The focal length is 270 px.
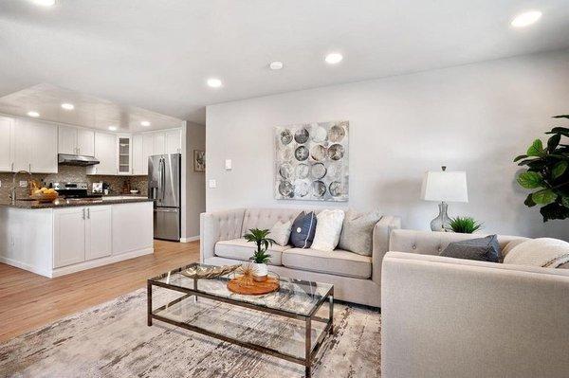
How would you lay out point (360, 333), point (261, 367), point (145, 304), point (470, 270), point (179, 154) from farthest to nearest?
point (179, 154) > point (145, 304) > point (360, 333) > point (261, 367) > point (470, 270)

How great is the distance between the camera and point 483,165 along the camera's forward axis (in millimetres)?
2725

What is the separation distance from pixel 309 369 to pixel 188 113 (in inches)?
172

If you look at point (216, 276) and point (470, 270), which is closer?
point (470, 270)

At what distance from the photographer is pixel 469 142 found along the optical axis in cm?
278

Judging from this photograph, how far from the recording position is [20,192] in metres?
5.07

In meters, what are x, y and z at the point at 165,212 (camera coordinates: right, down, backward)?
(-2.47, 0.49, -5.56)

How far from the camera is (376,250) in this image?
2355 mm

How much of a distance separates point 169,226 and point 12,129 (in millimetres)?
3134

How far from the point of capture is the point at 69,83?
3230 mm

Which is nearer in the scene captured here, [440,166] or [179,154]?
[440,166]

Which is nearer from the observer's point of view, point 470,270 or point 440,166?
point 470,270

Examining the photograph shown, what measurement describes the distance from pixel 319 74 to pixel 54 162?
5.43 meters

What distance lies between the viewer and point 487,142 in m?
2.71

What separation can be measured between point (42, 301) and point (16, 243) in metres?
1.75

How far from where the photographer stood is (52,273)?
3.23 meters

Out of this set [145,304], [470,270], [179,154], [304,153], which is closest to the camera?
[470,270]

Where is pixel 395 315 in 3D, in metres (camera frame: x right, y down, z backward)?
(0.52, 0.59, -1.25)

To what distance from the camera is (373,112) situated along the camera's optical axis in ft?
10.5

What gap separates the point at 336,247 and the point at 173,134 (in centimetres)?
464

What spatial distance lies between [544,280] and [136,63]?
3.43 metres

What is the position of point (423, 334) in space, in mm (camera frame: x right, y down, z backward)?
(625, 657, -1207)

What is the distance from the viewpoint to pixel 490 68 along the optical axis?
107 inches
